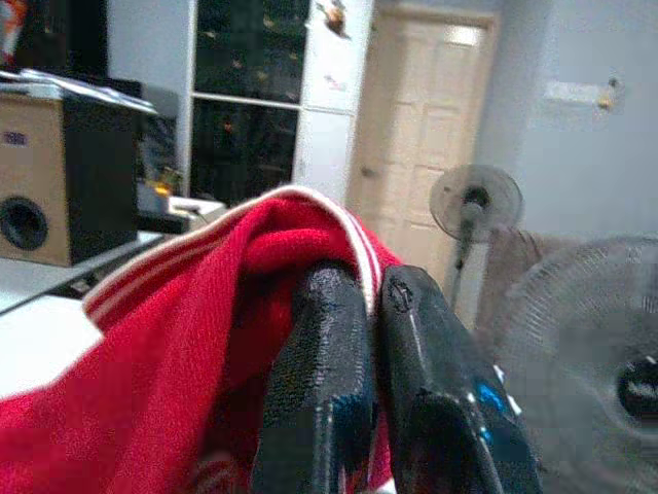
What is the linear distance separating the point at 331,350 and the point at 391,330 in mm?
13

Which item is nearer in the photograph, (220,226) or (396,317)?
(396,317)

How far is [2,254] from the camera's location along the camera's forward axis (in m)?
0.87

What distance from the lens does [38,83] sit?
2.848 ft

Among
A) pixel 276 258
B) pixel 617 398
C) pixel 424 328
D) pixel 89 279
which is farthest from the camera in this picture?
pixel 89 279

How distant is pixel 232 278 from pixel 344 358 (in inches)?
1.44

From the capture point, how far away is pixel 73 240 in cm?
86.3

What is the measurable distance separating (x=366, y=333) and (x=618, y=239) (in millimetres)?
728

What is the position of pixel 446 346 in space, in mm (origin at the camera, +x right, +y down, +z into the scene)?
(18, 15, 64)

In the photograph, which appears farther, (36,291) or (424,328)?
(36,291)

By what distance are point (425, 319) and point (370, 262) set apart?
0.02 meters

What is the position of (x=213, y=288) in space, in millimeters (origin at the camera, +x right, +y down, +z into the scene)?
(-25, 9, 87)

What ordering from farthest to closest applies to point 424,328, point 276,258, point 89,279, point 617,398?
1. point 89,279
2. point 617,398
3. point 276,258
4. point 424,328

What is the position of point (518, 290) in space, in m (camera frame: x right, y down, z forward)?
(0.324, 0.076, 0.708)

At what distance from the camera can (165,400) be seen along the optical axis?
8.0cm

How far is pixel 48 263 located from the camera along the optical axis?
2.841 ft

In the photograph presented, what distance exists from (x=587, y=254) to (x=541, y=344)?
16.2 centimetres

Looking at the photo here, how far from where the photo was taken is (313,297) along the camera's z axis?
7.4cm

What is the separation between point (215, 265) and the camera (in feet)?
0.29

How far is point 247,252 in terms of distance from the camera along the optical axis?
0.304 feet

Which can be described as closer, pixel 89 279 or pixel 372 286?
pixel 372 286

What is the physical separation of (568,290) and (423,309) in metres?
0.70

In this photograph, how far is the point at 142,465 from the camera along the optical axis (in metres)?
0.08
